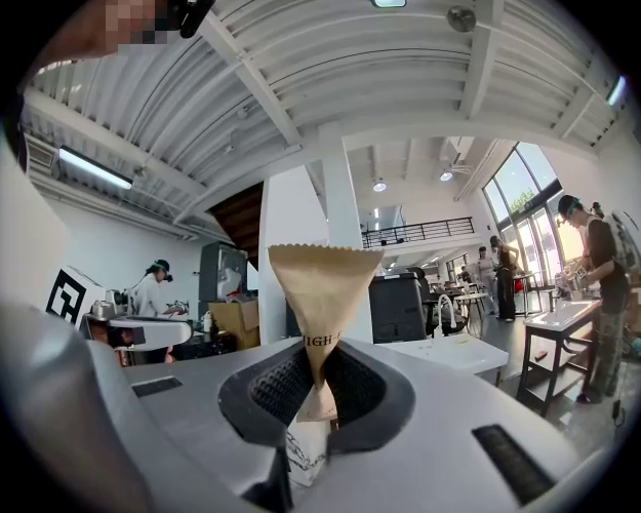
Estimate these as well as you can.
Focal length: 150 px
the tan paper packet seen at (321, 290) camera distance: 0.08 meters
the surface at (313, 280)–the surface at (237, 280) distance: 2.37 meters
depth to the surface at (237, 280): 2.09 meters
